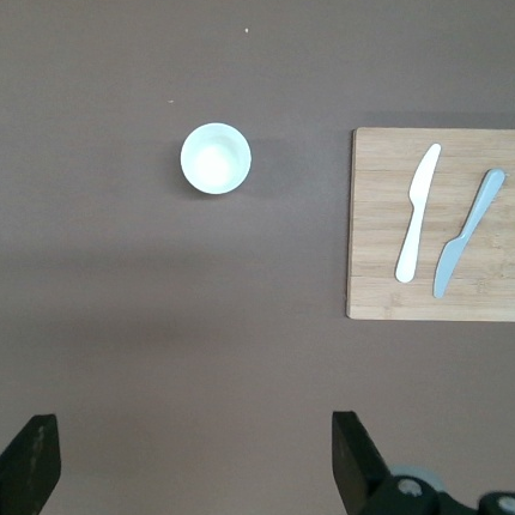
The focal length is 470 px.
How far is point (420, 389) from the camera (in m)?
0.602
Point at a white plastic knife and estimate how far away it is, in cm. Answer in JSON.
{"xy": [423, 175], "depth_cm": 56.4}
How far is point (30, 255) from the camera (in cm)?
59.5
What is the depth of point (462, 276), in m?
0.577
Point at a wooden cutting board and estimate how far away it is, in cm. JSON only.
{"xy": [501, 283], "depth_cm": 57.7}
